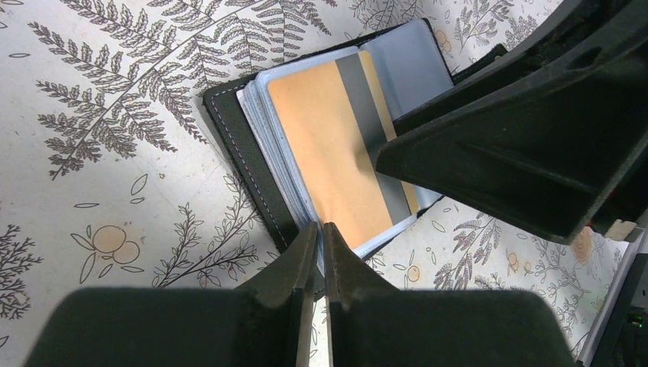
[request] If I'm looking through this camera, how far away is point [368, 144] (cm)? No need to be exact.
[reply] Around 16 cm
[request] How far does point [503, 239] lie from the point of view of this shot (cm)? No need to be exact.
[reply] Around 23 cm
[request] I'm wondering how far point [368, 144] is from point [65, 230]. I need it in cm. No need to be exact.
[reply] Around 12 cm
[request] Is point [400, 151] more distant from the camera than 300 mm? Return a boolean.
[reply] False
